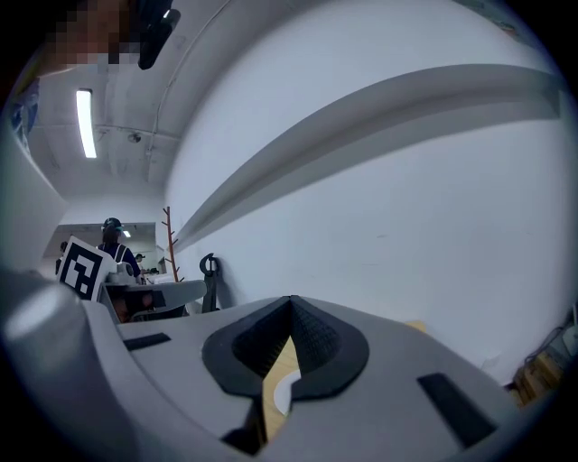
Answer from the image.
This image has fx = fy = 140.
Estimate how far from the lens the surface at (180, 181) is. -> 138.3 cm
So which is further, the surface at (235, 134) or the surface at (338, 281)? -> the surface at (235, 134)
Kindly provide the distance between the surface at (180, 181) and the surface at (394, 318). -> 223.5 cm
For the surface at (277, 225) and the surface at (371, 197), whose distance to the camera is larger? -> the surface at (277, 225)
